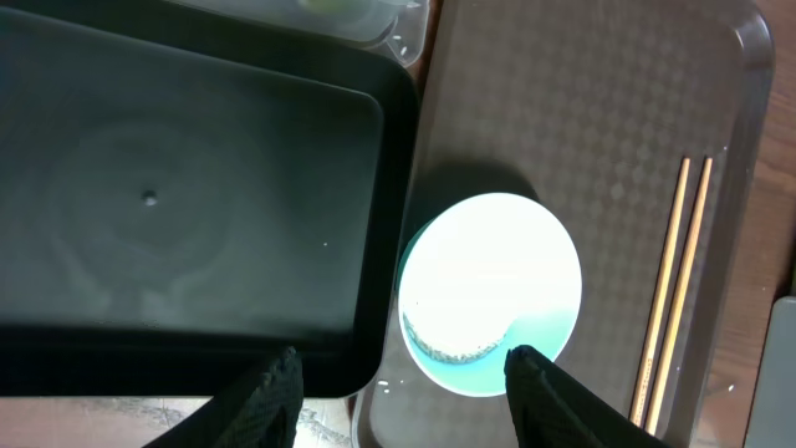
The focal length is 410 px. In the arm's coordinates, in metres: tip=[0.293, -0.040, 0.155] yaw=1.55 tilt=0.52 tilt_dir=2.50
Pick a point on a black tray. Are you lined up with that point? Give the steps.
Black tray: pixel (217, 117)
Where the gripper would land: (315, 267)
Error right in the picture ≈ -0.056 m
Error up in the picture ≈ 0.088 m
Picture right, in the arm's axes = (cos(yaw), sin(yaw)) = (cos(1.55), sin(1.55)) = (0.021, 1.000)
Picture up, in the arm's axes = (-sin(yaw), cos(yaw)) = (-1.000, 0.021)
Move = error right × picture right + error up × picture up = -0.056 × (0.021, 1.000) + 0.088 × (-1.000, 0.021) = (-0.089, -0.054) m
New position = tip + move = (0.293, -0.040) + (-0.089, -0.054) = (0.204, -0.094) m
Distance to move = √((-0.089)² + (-0.054)²) = 0.104 m
Lined up (within 0.02 m)? 0.104 ≥ 0.02, so no
